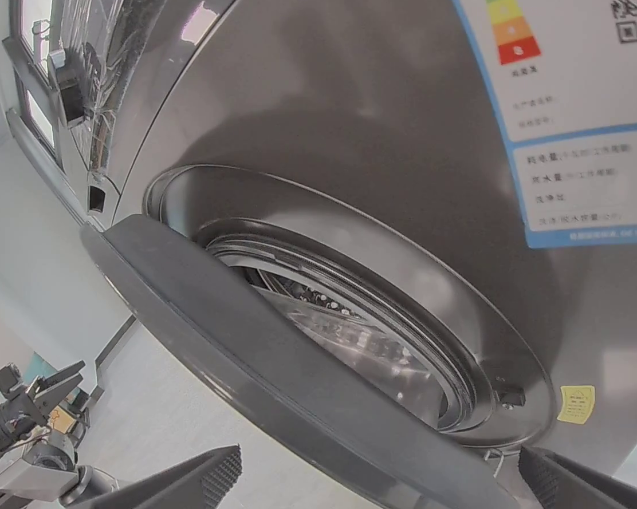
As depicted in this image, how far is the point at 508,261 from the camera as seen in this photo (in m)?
0.092

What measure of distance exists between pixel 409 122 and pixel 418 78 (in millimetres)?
13

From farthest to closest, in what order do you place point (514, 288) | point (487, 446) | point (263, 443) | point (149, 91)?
point (263, 443)
point (487, 446)
point (149, 91)
point (514, 288)

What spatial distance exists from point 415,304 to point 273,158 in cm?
10.1

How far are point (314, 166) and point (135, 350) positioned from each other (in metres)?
3.198

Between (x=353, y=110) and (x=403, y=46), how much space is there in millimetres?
25

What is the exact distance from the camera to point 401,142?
88mm

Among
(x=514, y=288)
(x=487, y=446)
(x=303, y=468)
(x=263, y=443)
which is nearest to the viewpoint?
(x=514, y=288)

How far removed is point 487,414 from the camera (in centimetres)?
19.6

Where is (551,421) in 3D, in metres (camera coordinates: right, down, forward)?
(0.155, 0.110, 0.141)

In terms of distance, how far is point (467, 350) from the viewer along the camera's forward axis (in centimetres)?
15.3

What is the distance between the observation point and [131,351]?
105.73 inches

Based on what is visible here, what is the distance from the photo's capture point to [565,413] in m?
0.126

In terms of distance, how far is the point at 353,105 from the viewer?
0.089 meters

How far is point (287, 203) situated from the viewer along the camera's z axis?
0.145 m

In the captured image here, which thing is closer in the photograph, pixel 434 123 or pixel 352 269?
pixel 434 123

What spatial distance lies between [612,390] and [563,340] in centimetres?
5.1

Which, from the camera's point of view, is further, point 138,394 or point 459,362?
point 138,394

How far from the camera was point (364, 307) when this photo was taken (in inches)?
7.01

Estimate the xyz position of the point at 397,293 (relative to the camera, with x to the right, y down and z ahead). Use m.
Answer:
(0.042, 0.020, 0.154)

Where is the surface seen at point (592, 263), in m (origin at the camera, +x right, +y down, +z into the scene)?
(0.086, 0.000, 0.070)

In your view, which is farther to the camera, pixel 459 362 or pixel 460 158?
pixel 459 362

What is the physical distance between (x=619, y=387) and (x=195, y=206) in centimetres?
27.6
